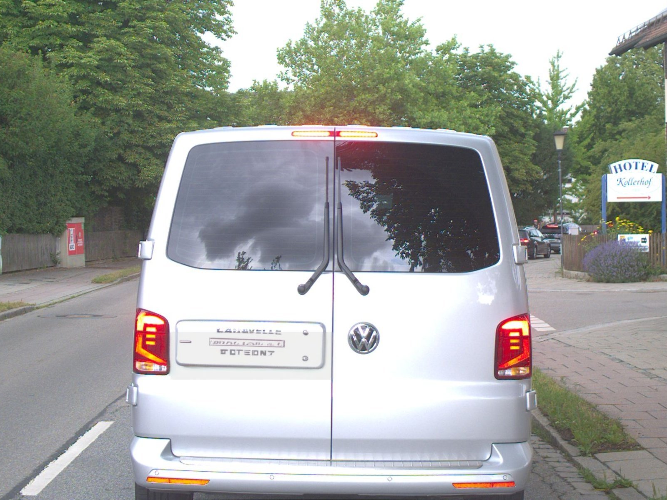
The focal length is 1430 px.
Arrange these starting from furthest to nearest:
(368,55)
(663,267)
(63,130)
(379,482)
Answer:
1. (368,55)
2. (63,130)
3. (663,267)
4. (379,482)

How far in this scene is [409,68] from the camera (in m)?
77.1

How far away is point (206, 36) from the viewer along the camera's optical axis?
49377 mm

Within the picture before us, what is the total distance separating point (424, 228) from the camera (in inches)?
240

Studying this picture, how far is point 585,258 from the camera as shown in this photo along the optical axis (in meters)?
36.4

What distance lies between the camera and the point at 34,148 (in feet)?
113

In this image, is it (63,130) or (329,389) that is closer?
(329,389)

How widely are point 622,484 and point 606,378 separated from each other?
5085mm

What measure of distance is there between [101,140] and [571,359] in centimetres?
3041

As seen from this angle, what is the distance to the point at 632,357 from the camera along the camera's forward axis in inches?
600

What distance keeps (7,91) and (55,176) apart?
6981 mm

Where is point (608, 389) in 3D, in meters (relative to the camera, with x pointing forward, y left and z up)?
(12.47, -2.39, -1.21)

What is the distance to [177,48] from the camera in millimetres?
46504

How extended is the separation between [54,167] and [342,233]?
35.7 meters

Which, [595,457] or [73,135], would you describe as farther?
[73,135]

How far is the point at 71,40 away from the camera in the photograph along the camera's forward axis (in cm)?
4530

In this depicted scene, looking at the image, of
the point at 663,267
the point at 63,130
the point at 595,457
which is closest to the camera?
the point at 595,457

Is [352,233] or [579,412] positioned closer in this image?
[352,233]

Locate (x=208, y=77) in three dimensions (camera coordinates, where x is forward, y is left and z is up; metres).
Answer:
(54.93, 4.81, 6.60)

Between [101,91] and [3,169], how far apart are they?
1314 cm

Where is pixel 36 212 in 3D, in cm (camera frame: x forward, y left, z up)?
(3864, 806, 101)

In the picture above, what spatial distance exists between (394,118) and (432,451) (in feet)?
240

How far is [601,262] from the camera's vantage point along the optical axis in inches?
1325
